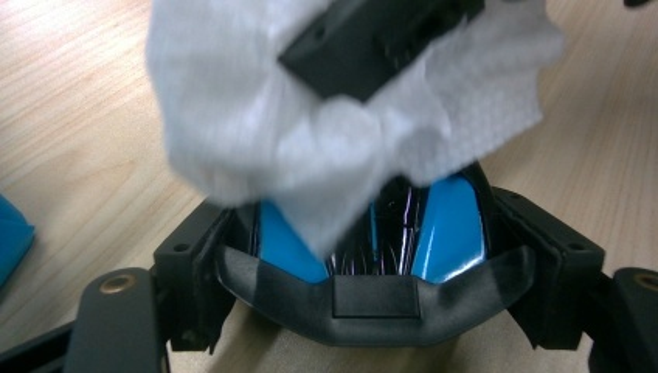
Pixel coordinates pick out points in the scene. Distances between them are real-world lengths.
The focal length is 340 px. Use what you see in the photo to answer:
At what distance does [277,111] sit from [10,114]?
0.135 meters

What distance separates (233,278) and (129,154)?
0.287 ft

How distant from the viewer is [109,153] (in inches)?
4.90

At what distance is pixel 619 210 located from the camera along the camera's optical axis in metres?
0.114

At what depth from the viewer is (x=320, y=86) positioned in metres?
0.069

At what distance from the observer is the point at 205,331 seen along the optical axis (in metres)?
0.065

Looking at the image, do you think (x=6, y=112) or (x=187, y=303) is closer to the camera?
(x=187, y=303)

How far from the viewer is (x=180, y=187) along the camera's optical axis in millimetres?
118

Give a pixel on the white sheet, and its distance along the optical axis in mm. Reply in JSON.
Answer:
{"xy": [255, 117], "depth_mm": 65}

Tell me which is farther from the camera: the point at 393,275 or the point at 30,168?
the point at 30,168

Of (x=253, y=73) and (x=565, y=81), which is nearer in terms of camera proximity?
(x=253, y=73)

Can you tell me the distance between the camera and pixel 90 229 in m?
0.109

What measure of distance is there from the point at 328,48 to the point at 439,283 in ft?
0.165

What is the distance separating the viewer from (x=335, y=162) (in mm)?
65

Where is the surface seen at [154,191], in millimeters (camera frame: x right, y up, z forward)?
(-61, -2, 117)

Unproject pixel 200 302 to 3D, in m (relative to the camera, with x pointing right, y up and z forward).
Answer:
(-0.024, -0.022, 0.063)

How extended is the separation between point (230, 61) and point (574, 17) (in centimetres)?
18.7

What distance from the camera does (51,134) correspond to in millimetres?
129
